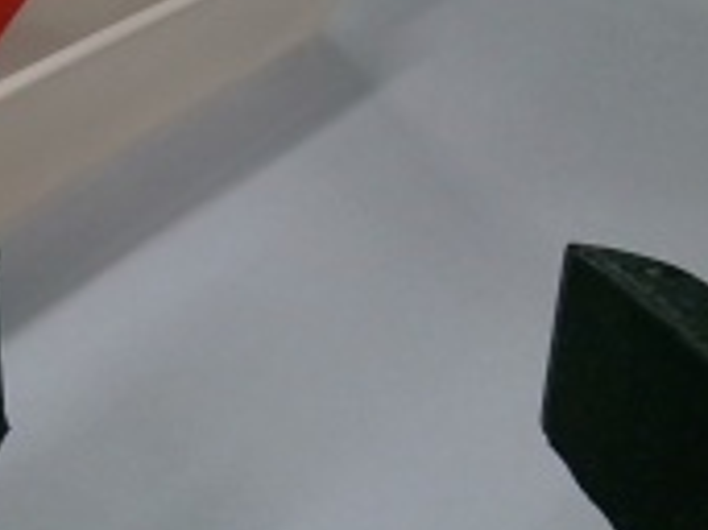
Please determine how far apart the tray seen at (x=180, y=22) and the spot at (x=291, y=101) are. Reply in plain English. Answer: Roughly 71 mm.
Of the tray seen at (x=180, y=22) and the spot at (x=681, y=6), is the latter farther from the camera? Answer: yes
What distance is the spot at (x=126, y=258) from the camera at? Reply in plain English. Answer: Around 197 mm.
depth from camera for the spot at (x=217, y=416)
Reply in plain English. Answer: 182 mm, roughly.
The spot at (x=291, y=101) vs the spot at (x=60, y=242), which is nearer the lens? Reply in plain English. Answer: I'd say the spot at (x=60, y=242).
If I drew a straight line from the spot at (x=39, y=337) to the spot at (x=291, y=341), how long would it be? Reply in plain English. Answer: They're about 55 mm apart.
Depth estimate for the spot at (x=291, y=341), please. Reply in plain English. Answer: I'd estimate 198 mm.
